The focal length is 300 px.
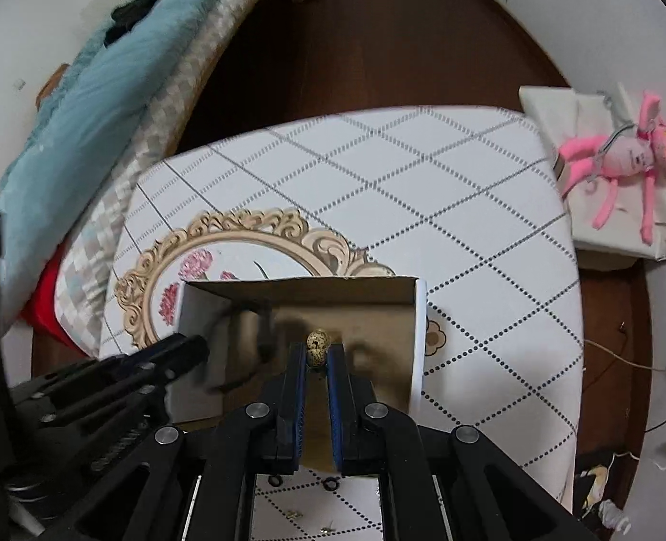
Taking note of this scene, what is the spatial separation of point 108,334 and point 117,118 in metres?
0.38

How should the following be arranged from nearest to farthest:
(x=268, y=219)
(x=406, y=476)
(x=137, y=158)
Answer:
(x=406, y=476)
(x=268, y=219)
(x=137, y=158)

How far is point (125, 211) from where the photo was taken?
0.41 m

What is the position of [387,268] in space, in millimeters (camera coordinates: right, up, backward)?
(46, 1, -247)

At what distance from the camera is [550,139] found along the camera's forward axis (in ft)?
1.55

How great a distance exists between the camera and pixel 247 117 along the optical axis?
1.02m

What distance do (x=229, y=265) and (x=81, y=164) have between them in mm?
363

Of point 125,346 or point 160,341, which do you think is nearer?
point 160,341

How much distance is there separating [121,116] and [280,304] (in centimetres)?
47.0

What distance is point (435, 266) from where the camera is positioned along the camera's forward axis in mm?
236

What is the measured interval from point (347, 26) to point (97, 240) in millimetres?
1423

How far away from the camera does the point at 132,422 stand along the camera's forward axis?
0.08 metres

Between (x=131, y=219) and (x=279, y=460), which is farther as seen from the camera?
(x=131, y=219)

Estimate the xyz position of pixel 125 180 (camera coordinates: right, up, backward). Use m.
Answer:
(-0.368, 0.166, -0.416)

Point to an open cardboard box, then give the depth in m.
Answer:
(418,324), 0.158 m

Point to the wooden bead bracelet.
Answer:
(318,342)

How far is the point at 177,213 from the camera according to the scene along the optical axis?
0.34 metres

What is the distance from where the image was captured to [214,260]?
0.983 feet

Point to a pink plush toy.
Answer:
(620,157)

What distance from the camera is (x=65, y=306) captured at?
33.7 cm
